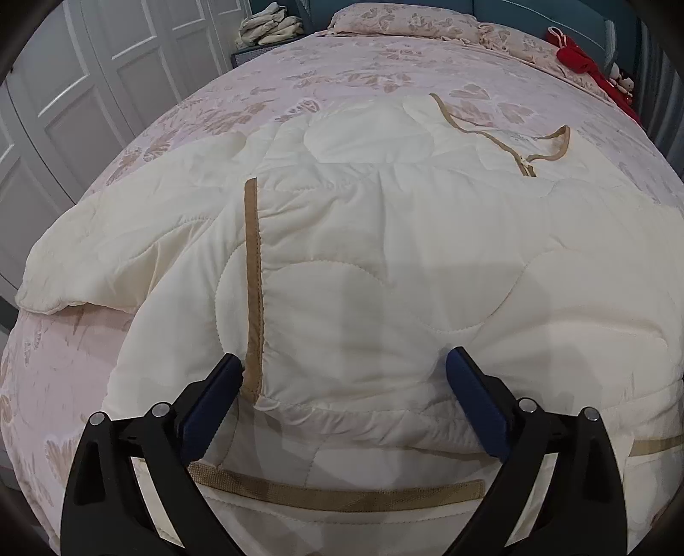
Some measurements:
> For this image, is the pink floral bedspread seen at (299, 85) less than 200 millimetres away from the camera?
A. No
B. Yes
A
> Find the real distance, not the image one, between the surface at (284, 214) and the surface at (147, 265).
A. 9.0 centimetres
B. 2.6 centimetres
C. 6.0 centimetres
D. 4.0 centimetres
A
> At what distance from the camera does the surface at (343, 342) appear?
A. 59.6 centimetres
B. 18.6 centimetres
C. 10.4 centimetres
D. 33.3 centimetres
C
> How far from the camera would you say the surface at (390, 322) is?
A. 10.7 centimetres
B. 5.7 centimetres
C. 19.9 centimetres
A
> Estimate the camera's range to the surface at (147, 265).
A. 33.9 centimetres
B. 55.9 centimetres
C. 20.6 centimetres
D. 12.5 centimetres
D
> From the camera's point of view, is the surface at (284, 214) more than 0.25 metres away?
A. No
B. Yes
A
